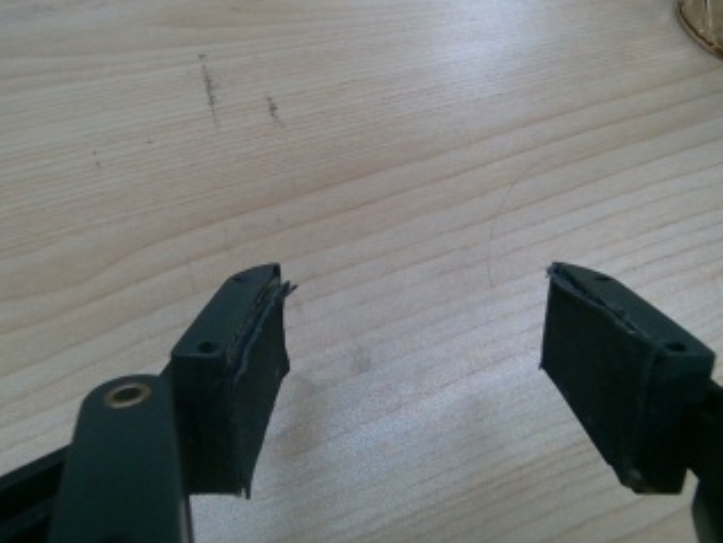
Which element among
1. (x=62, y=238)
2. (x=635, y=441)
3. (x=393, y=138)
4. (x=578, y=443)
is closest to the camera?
(x=635, y=441)

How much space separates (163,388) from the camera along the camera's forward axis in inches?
2.70

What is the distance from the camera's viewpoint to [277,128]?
7.03 inches

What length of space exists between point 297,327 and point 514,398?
63 mm

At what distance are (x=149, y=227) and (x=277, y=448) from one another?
0.268 ft

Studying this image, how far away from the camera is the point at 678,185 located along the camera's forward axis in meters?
0.168

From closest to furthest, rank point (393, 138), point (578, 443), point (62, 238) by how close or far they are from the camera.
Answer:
point (578, 443), point (62, 238), point (393, 138)

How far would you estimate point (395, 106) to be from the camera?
184mm

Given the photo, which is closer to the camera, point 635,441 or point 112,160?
point 635,441

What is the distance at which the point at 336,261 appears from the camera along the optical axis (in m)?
0.153

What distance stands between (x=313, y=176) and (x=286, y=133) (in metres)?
0.022

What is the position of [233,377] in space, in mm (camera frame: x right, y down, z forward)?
(-19, 16, 73)

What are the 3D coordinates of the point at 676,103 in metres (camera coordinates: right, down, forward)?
(0.120, -0.064, 0.186)

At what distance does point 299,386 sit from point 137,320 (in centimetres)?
5.2

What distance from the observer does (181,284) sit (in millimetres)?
149

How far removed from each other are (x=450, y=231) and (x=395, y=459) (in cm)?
7.2

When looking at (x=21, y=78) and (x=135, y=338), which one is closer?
(x=135, y=338)

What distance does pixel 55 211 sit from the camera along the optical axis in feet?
0.528

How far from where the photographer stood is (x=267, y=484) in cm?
12.3

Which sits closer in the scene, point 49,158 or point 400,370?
point 400,370

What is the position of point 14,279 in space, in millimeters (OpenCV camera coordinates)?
(-105, 2, 149)

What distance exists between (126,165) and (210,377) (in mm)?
127

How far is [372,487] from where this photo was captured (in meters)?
0.123
